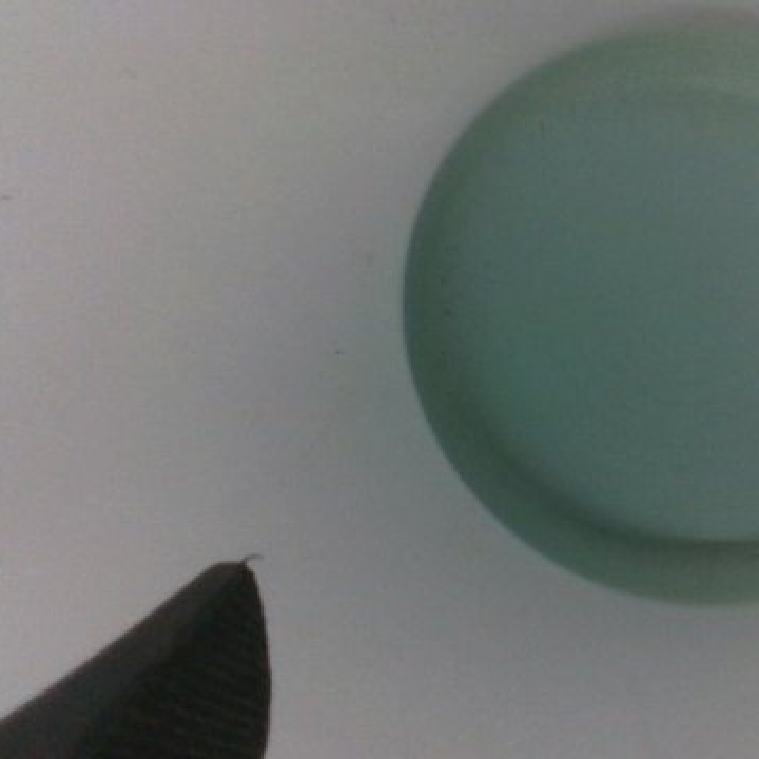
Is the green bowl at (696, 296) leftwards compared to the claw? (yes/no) no
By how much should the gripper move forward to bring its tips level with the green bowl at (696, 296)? 216 millimeters
